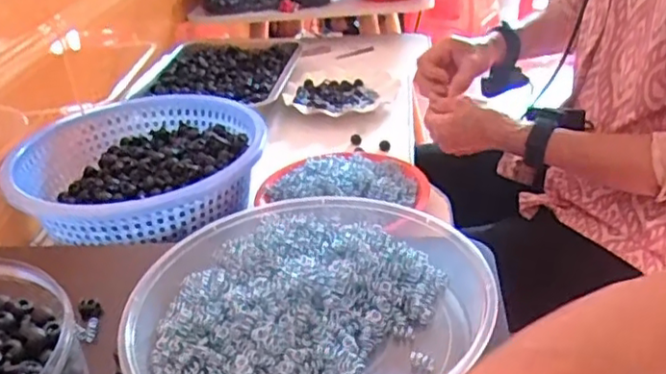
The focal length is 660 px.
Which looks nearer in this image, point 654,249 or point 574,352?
point 574,352

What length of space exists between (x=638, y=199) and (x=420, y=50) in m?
0.725

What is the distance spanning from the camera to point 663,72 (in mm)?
709

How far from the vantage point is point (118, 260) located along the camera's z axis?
0.554 meters

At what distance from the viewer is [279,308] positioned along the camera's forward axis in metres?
0.422

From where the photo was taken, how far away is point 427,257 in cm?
48.5

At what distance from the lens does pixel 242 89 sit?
1.062m

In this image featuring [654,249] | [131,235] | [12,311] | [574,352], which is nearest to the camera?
[574,352]

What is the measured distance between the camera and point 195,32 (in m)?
1.400

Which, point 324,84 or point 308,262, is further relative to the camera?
point 324,84

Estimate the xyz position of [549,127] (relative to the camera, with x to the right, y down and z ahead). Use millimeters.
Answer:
(262, -72, 794)

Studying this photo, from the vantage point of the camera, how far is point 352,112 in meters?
1.010

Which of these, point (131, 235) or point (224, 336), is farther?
point (131, 235)

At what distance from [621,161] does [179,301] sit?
54.2 cm

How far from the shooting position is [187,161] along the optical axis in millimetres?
736

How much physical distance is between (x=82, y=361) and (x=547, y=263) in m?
0.582

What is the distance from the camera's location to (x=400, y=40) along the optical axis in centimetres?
141.5

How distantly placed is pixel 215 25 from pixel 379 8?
348 mm

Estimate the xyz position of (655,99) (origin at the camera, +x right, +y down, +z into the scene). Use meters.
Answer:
(0.365, -0.099, 0.740)

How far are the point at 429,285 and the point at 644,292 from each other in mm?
186

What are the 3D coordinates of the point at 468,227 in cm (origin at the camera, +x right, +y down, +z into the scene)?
(17.6, 5.3, 85.2)

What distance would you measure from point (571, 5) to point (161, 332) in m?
0.863

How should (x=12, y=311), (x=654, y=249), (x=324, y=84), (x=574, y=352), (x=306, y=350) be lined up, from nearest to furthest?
(x=574, y=352) < (x=306, y=350) < (x=12, y=311) < (x=654, y=249) < (x=324, y=84)
